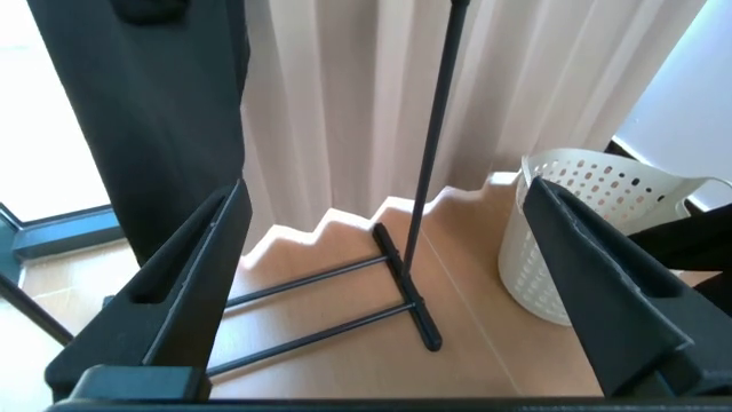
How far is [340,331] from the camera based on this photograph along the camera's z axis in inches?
37.47

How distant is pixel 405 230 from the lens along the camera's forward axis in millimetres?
1188

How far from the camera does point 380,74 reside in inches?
32.73

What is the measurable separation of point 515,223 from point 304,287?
579 mm

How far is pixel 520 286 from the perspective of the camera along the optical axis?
0.966m

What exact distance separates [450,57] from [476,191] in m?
0.832

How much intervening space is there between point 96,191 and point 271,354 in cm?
74.2

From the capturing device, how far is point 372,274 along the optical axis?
1079 mm

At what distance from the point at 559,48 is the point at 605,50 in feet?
0.598

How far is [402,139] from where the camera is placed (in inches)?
41.69

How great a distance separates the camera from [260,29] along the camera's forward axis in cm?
64.7

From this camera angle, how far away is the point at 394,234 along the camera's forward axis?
1.179m

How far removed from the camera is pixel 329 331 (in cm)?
95.0

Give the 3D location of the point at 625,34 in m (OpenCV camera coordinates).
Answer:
(0.726, -0.471, 1.015)

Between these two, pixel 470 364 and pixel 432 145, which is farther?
pixel 470 364

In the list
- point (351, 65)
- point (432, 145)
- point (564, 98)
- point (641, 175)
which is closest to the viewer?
point (432, 145)

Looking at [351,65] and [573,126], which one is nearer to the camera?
[351,65]

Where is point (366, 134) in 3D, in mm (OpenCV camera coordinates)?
(14, -182, 948)

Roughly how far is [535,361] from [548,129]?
733mm

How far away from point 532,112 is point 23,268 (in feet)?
5.086

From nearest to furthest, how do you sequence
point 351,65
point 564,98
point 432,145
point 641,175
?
point 432,145 → point 351,65 → point 641,175 → point 564,98

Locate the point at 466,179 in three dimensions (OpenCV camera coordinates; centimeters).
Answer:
(35.0, -9.1, 124.7)
